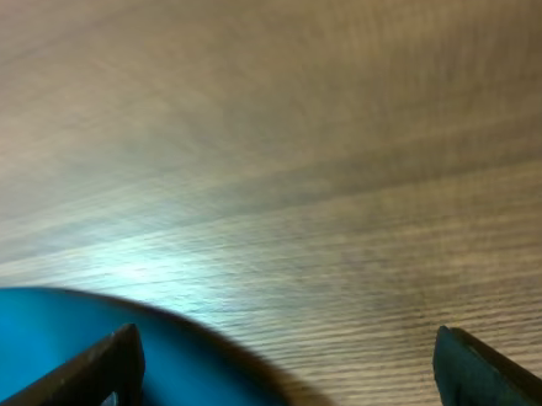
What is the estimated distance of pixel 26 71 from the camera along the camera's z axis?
262 millimetres

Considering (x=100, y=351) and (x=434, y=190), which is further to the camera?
(x=434, y=190)

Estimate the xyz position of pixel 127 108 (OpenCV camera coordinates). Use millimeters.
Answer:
(-76, -50, 217)

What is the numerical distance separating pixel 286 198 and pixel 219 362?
0.07 metres

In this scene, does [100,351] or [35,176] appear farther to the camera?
[35,176]

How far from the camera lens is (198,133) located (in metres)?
0.19

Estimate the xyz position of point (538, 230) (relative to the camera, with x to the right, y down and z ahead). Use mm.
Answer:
(89, 9, 126)

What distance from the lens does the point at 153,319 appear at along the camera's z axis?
0.19 m

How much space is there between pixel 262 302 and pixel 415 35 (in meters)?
0.12

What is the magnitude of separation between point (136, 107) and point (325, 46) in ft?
0.35

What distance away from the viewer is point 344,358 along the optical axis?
14.7 cm

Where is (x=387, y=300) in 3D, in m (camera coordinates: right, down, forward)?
(0.043, 0.036, 0.144)

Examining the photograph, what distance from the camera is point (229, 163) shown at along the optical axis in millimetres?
183

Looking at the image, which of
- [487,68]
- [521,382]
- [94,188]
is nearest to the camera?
[521,382]

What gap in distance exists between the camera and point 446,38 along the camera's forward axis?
5.90 inches

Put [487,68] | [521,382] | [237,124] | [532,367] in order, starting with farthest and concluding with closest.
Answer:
[237,124] > [487,68] > [532,367] > [521,382]

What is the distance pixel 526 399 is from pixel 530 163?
0.10 meters

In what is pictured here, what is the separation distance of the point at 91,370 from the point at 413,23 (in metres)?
0.16

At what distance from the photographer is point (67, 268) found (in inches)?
8.52

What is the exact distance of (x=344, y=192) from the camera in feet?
0.52

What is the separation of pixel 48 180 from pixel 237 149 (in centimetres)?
12.3

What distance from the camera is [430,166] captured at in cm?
14.5

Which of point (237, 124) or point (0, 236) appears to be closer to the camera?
point (237, 124)
